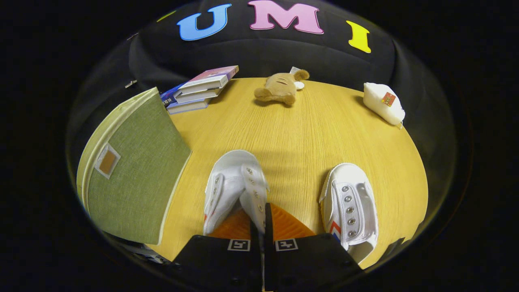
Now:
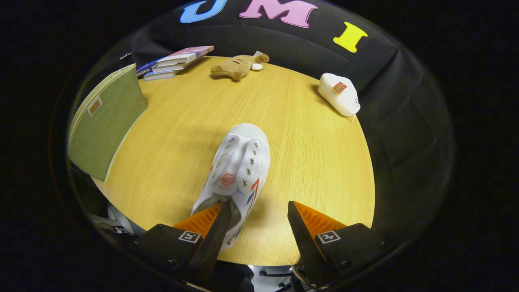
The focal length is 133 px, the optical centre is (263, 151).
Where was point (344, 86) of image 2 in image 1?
[393, 96]
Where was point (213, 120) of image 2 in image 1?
[295, 160]
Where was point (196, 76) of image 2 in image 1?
[236, 104]
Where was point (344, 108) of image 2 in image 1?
[394, 118]
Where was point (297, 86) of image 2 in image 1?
[345, 101]
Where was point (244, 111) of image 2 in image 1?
[322, 143]
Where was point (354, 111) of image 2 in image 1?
[401, 118]
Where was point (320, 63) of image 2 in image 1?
[347, 70]
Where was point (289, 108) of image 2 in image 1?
[356, 130]
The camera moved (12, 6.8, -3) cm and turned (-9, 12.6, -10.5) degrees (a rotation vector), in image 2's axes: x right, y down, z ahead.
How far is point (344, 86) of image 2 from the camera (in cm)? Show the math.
Match in image 1: (393, 96)
Lens distortion: too large to triangulate
Depth by eye ≈ 29.3 cm
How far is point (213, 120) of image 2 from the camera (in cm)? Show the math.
Match in image 1: (295, 160)
Lens distortion: too large to triangulate
Depth by eye ≈ 28.5 cm
